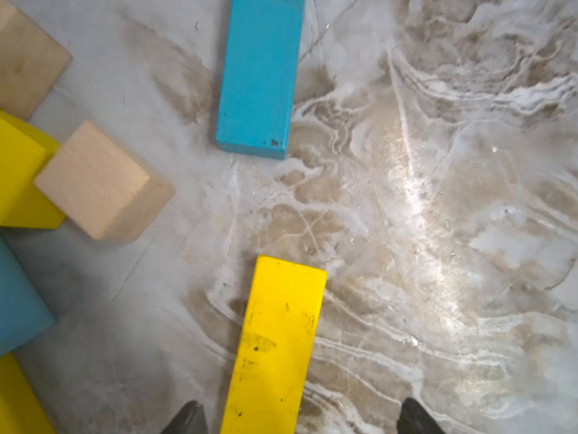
distance from camera to the flat yellow bar at <278, 359> (metres)? -> about 0.122 metres
what depth is the spot at <333, 261> at
(Unit: metres) -> about 0.138 metres
So is the spot at <165, 316> further from the camera than 0.058 metres, would you say? -> yes
Looking at this photo, what's the depth of the spot at <139, 417> (metres)? -> about 0.133 metres
Say the depth of the spot at <279, 215>. (Unit: metres) -> about 0.140 metres
What is the distance between the flat yellow bar at <278, 359> and the spot at <497, 279>, measured point to point (metres)? -> about 0.105 metres
